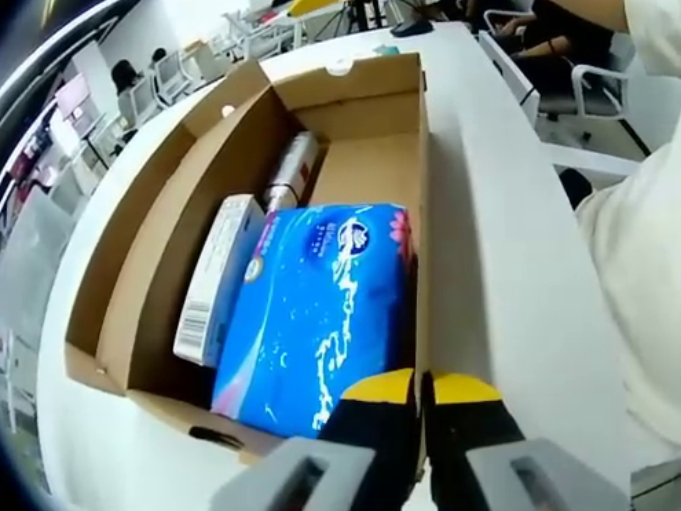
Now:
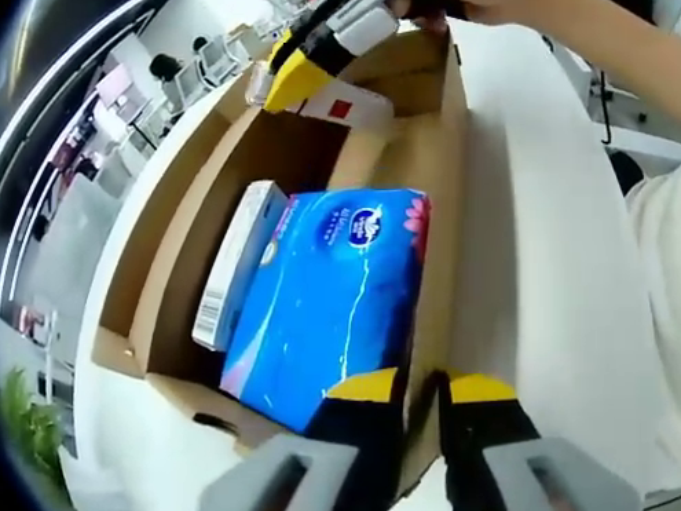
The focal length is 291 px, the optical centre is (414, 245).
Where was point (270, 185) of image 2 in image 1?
[249, 199]
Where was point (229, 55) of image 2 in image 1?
[182, 72]
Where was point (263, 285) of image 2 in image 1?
[251, 298]
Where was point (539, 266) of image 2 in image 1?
[505, 273]
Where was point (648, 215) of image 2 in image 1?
[601, 222]
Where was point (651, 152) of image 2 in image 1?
[597, 168]
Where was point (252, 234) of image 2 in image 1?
[234, 247]
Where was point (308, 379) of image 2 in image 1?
[309, 389]
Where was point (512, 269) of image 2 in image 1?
[480, 277]
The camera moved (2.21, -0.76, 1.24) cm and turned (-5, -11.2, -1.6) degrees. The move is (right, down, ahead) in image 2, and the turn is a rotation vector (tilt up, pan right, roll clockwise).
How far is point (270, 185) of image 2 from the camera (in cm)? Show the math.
Match in image 1: (249, 199)
Lens distortion: too large to triangulate
Estimated depth: about 17.7 cm
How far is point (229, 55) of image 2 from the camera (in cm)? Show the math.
Match in image 1: (182, 72)
Lens distortion: too large to triangulate
Estimated depth: about 244.6 cm
